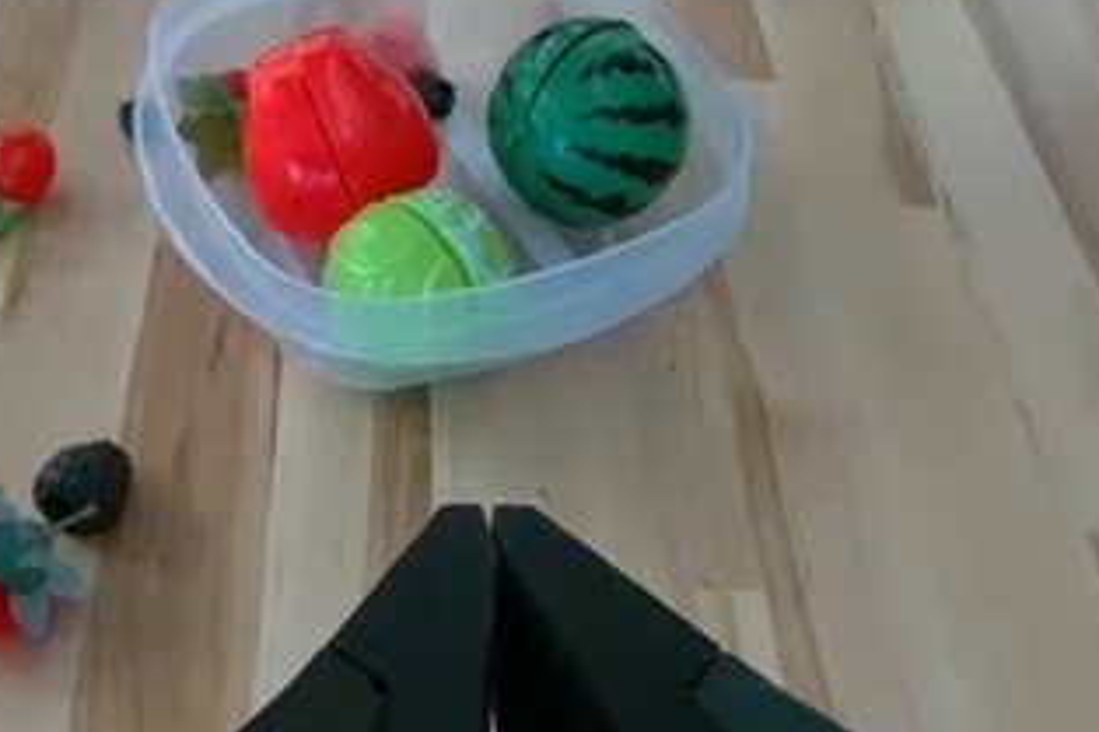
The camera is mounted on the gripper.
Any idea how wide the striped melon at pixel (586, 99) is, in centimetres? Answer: 6.1 cm.
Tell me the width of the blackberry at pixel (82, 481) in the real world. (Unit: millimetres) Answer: 25 mm.
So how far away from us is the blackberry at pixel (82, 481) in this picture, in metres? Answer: 0.294 m.
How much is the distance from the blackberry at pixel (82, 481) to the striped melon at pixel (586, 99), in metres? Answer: 0.173 m.
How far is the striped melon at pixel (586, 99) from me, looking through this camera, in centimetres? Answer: 32.0 cm.
